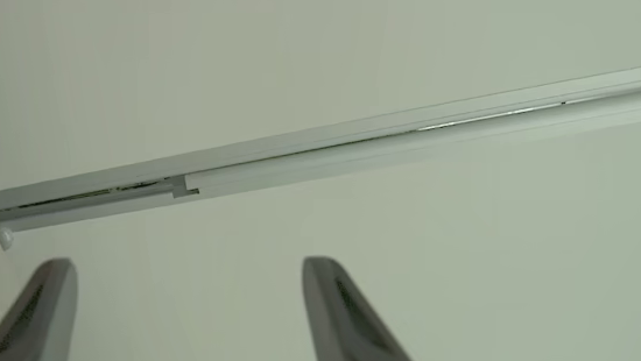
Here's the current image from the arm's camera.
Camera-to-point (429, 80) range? 30.0 inches
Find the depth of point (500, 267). 35.5 inches
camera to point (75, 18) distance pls 24.3 inches
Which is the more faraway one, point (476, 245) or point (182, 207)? point (476, 245)
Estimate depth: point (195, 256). 31.2 inches
